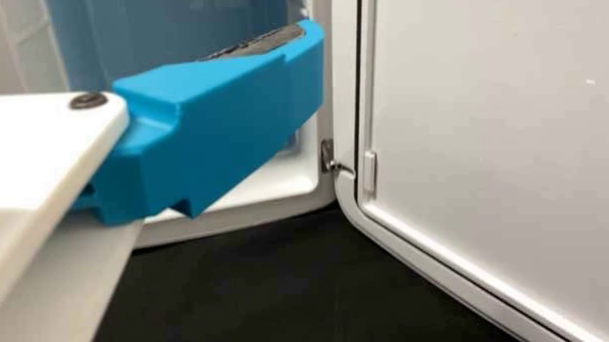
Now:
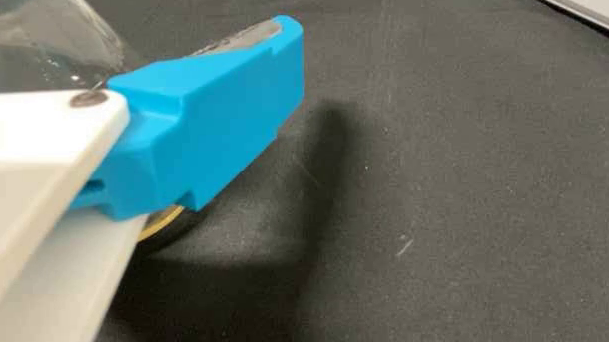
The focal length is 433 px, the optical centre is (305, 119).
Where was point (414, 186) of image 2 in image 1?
out of view
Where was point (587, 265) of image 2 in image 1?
out of view
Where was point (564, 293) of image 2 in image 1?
out of view
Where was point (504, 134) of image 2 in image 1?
out of view
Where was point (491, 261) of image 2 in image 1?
out of view
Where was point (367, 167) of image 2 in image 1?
out of view
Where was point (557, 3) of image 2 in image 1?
[475, 309]
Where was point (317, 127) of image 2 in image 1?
out of view
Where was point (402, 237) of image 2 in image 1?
out of view
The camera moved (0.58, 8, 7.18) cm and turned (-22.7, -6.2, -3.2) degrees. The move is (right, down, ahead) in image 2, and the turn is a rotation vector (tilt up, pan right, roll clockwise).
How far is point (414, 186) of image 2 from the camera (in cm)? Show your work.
In image 1: out of view, so can't triangulate
Estimated depth ≈ 18.5 cm
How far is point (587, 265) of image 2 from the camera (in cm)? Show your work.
In image 1: out of view, so can't triangulate
Estimated depth ≈ 15.7 cm
